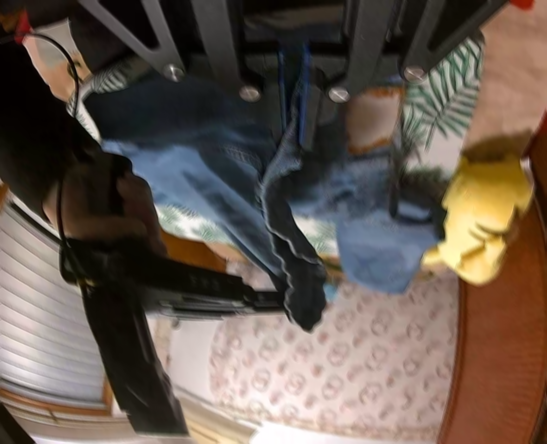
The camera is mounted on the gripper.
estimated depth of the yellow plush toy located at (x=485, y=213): 35.8 cm
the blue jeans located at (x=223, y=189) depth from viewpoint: 20.9 cm
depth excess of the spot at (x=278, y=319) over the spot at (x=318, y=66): 204.8 cm
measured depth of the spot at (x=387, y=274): 41.3 cm
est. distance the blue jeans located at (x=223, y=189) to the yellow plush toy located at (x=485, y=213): 49.1 cm
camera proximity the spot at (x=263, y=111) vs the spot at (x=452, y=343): the spot at (x=263, y=111)
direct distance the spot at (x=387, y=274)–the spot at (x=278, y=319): 188.1 cm
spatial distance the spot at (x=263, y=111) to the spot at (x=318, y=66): 3.0 cm
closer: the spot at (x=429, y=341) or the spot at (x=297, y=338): the spot at (x=429, y=341)
